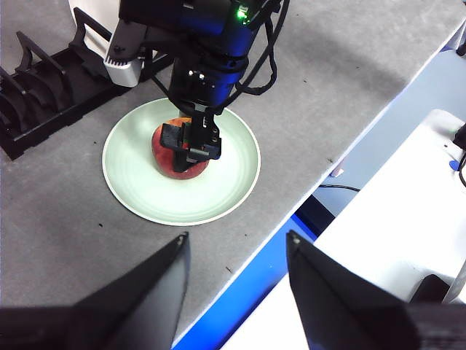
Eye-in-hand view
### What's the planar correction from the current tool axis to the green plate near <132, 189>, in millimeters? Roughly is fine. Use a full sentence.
The alignment correction needed for the green plate near <132, 189> in gripper coordinates is 131 millimetres to the left and 88 millimetres down.

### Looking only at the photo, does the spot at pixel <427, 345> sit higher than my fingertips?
No.

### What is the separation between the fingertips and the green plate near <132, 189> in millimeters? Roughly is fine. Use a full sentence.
Measured at the fingertips, my distance to the green plate near <132, 189> is 306 millimetres.

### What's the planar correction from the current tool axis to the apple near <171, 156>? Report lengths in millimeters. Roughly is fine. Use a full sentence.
To line the gripper up with the apple near <171, 156> in its own frame, it should move 79 millimetres to the left and 44 millimetres down.

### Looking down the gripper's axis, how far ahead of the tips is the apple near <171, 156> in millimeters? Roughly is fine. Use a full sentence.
The remaining forward travel before the fingers are even with the apple near <171, 156> is 260 millimetres.

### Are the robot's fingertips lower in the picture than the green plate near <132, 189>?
Yes.

